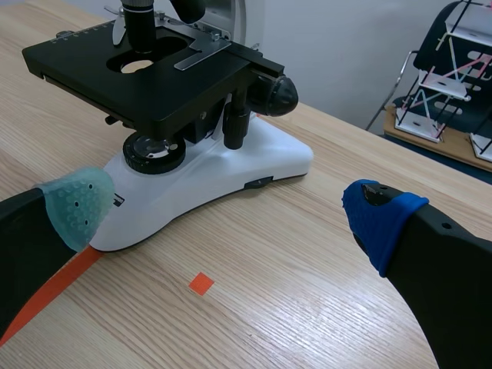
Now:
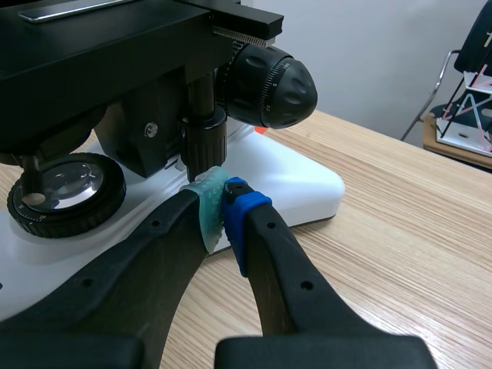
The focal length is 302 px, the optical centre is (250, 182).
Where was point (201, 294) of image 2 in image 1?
[224, 217]
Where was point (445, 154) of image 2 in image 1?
[398, 138]
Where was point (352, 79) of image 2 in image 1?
[328, 69]
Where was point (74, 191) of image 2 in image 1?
[158, 149]
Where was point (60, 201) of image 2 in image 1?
[151, 153]
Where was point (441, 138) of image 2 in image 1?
[398, 125]
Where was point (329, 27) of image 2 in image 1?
[310, 21]
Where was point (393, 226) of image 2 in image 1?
[344, 182]
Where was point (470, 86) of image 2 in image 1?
[421, 83]
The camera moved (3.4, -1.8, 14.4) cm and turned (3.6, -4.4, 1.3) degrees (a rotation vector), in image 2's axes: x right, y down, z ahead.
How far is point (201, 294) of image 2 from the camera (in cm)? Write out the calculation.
In image 1: (224, 217)
Lens distortion: small
With the camera's turn undone = (224, 217) rotated by (-3.6, 4.4, -1.3) degrees = (248, 237)
Shift in y = 237 - 294 = -57 px
Pixels from centre = 237 - 182 = 55 px
Depth = (focal length * move down - pixels from centre * move ahead) / shift = (302 * (-1.8) - 55 * 14.4) / (-57) = (-543.6 - 792) / (-57) = -1335.6 / (-57) = 23.4 cm
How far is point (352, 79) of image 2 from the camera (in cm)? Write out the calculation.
In image 1: (328, 69)
Lens distortion: small
With the camera's turn undone = (328, 69) rotated by (-3.6, 4.4, -1.3) degrees = (349, 86)
Shift in y = 86 - 79 = 7 px, too small to triangulate
Estimated depth ≈ 117.9 cm
